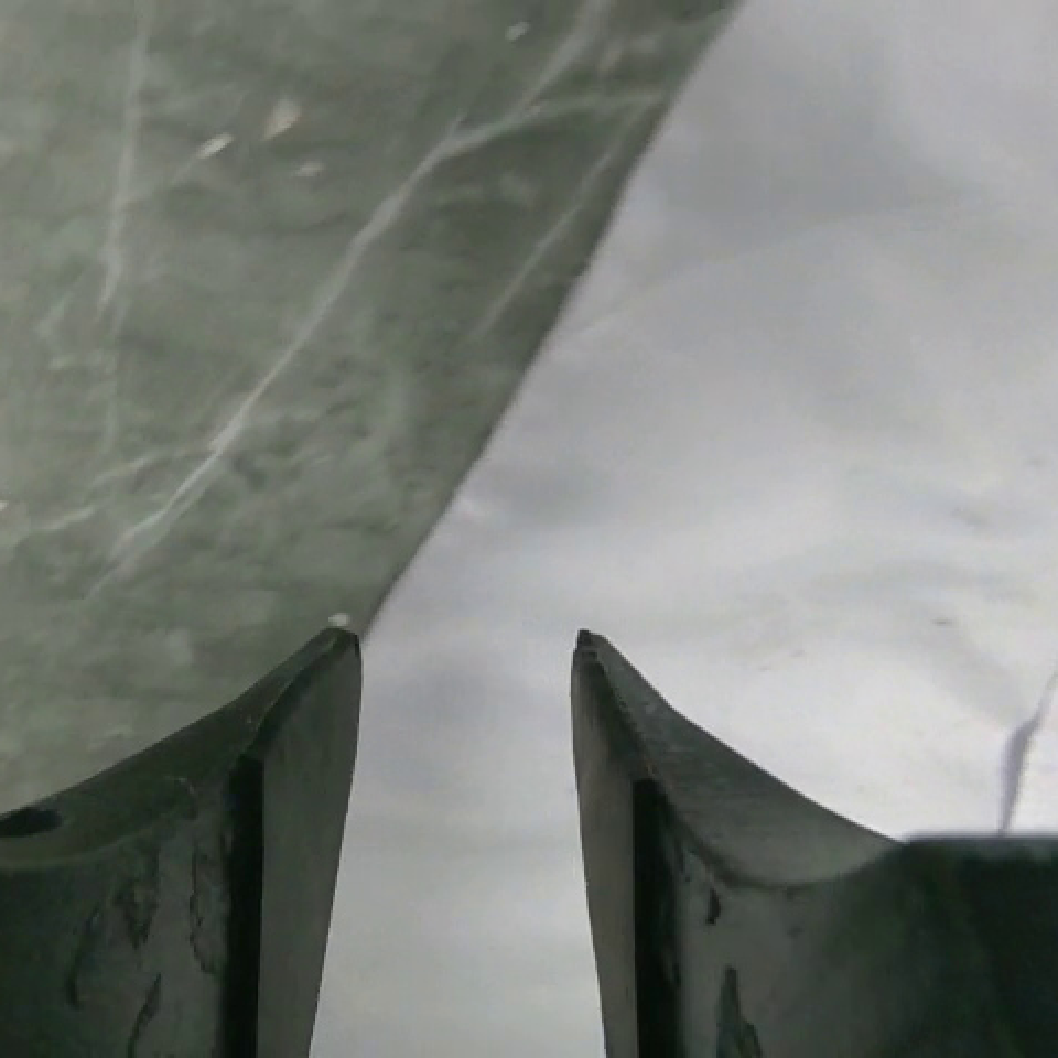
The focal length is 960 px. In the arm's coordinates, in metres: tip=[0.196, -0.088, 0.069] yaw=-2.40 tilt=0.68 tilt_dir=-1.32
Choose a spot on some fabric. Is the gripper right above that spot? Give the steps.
Fabric: pixel (942, 380)
Spot straight below the gripper: (370, 531)
Offset right in the image ≈ 0.141 m
Offset up in the image ≈ 0.030 m
Image right, in the arm's axes = (cos(yaw), sin(yaw)) = (cos(-2.40), sin(-2.40)) = (-0.737, -0.675)
Image up, in the arm's axes = (-sin(yaw), cos(yaw)) = (0.675, -0.737)
Move = offset right × image right + offset up × image up = 0.141 × (-0.737, -0.675) + 0.030 × (0.675, -0.737) = (-0.084, -0.117) m
Target = tip + move = (0.196, -0.088) + (-0.084, -0.117) = (0.112, -0.205) m
Length of the move = √((-0.084)² + (-0.117)²) = 0.144 m
Lined up (within 0.02 m)? 0.144 ≥ 0.02, so no
